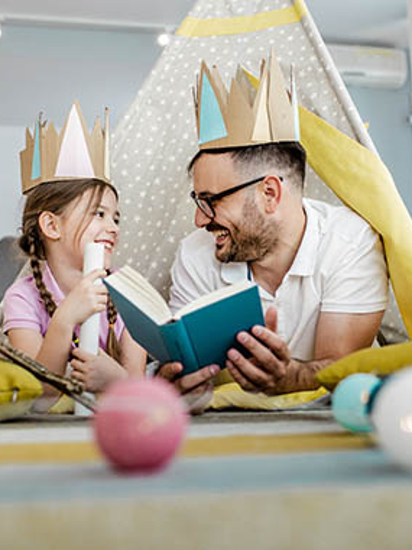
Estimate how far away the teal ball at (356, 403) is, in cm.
65.8
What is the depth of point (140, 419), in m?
0.441
